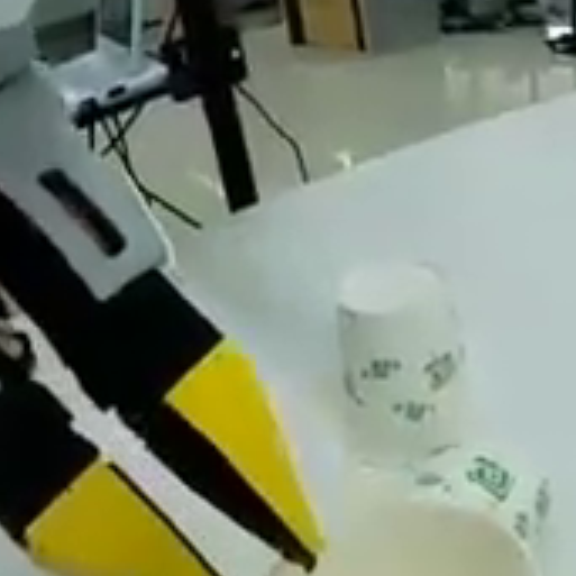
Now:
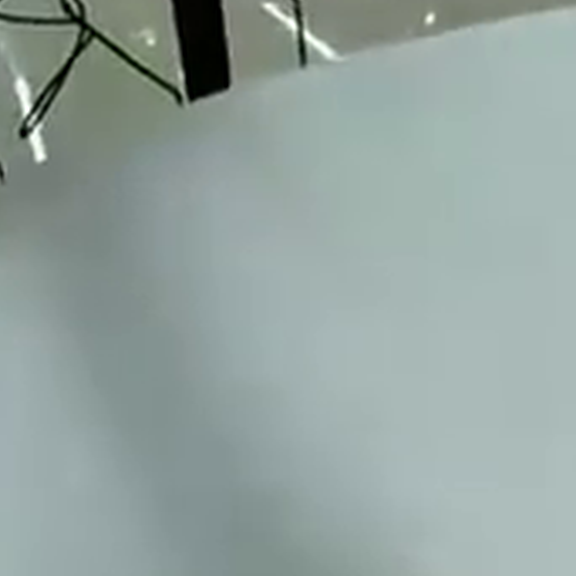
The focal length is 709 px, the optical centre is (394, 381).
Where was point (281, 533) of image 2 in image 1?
[327, 347]
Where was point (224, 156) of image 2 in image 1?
[271, 227]
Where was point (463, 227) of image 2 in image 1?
[409, 233]
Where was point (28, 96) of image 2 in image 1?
hidden
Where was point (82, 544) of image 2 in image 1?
hidden
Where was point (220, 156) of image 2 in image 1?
[269, 228]
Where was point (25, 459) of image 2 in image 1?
hidden
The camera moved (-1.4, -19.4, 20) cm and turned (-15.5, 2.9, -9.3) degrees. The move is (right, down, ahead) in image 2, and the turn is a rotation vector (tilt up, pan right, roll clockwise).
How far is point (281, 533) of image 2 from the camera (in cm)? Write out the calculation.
Same point in image 1: (327, 347)
Lens distortion: small
Corrected for the turn = (327, 347) rotated by (15.5, -2.9, 9.3) degrees = (309, 133)
Parallax in y = 133 − 533 = -400 px
Pixels from centre = 133 − 381 = -248 px
Depth = (focal length × move down − pixels from centre × move ahead) / parallax = (709 × (-19.4) − (-248) × 20) / (-400) = (-13754.6 − (-4960)) / (-400) = -8794.6 / (-400) = 22.0 cm
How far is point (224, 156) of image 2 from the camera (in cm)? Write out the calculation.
Same point in image 1: (271, 227)
Lens distortion: too large to triangulate
Depth ≈ 33.9 cm
